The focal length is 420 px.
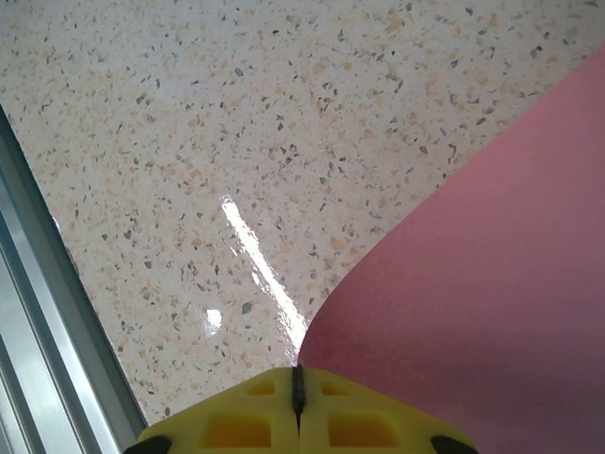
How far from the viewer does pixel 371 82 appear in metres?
0.143

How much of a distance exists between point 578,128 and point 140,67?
0.165m

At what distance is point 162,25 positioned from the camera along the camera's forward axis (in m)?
0.177

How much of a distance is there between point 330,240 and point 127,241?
8.8 centimetres

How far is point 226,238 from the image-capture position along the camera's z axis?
157 millimetres

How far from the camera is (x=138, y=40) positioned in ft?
0.593

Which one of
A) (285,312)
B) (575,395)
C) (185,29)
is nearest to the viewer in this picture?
(575,395)

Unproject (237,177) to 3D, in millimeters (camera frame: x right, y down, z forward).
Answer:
(-25, -18, 158)

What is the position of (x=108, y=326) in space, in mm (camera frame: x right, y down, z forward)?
(-82, 42, 173)

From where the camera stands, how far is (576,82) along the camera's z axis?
12.1 centimetres

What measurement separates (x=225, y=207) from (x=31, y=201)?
108 mm

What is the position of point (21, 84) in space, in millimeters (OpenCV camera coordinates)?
(-140, -71, 205)

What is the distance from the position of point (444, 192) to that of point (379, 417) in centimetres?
8.2

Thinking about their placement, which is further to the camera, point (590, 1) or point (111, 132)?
point (111, 132)

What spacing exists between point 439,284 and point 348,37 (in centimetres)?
9.0

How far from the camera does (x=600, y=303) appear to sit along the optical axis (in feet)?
0.372

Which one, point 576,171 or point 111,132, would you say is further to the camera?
point 111,132

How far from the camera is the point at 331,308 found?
0.142 m

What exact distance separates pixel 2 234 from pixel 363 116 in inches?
7.20

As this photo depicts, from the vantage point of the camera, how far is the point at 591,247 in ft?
0.378

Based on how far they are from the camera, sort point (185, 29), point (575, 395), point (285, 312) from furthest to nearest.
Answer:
point (185, 29)
point (285, 312)
point (575, 395)

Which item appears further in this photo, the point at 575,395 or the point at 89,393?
the point at 89,393

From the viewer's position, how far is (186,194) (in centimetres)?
16.6
